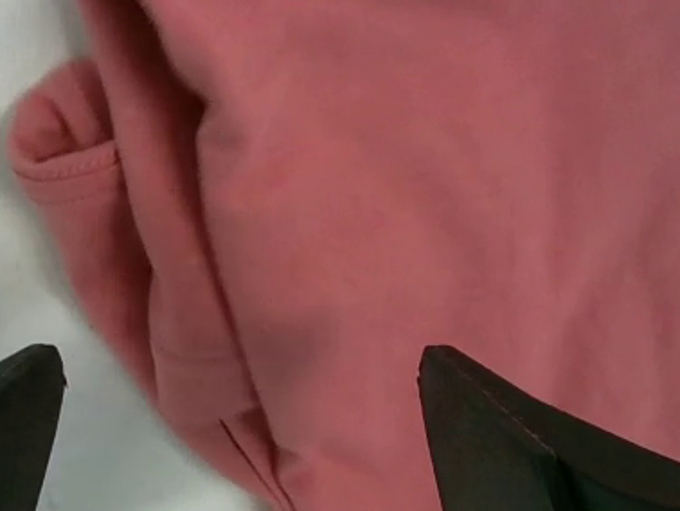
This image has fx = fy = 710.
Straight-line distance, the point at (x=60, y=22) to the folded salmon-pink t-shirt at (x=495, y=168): 13.4cm.
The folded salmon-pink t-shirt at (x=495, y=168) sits 22.6cm from the camera.
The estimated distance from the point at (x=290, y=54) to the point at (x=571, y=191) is 11.0cm.
